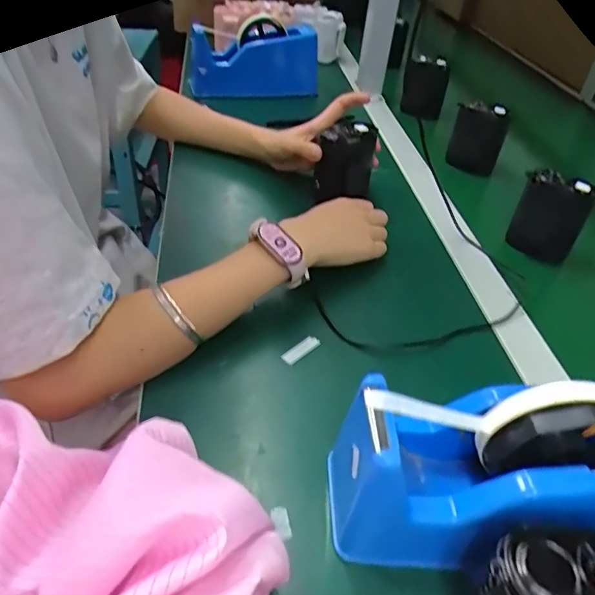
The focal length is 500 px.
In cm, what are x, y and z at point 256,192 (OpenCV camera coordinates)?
(-6.1, -15.5, 73.8)

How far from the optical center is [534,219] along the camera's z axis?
52.7cm

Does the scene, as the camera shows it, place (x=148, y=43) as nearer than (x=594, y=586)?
No

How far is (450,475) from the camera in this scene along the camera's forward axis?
31.5 cm

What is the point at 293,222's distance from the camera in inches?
17.72

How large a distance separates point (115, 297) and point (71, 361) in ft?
0.201

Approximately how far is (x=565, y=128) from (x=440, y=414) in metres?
0.949

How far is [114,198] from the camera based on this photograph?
1.220m

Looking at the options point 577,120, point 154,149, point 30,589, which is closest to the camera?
point 30,589

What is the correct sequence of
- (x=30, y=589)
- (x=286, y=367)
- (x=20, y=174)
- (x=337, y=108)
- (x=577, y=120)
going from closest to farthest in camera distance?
1. (x=30, y=589)
2. (x=20, y=174)
3. (x=286, y=367)
4. (x=337, y=108)
5. (x=577, y=120)

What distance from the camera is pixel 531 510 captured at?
0.250 m

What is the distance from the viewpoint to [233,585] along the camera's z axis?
0.200 meters

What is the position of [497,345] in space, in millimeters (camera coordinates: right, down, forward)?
(176, 42, 440)

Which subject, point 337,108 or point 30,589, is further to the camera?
point 337,108

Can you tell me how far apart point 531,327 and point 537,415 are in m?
0.226

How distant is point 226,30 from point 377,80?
0.374m

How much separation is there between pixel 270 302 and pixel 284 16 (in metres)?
0.845

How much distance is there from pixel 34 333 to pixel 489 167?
61.3 cm

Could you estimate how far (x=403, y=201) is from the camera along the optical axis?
56.3 centimetres

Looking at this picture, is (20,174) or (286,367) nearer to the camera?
(20,174)

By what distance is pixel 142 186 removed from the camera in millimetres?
1410

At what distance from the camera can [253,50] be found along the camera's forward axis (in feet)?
2.866

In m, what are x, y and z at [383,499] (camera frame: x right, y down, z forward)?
(0.051, 0.120, 0.295)
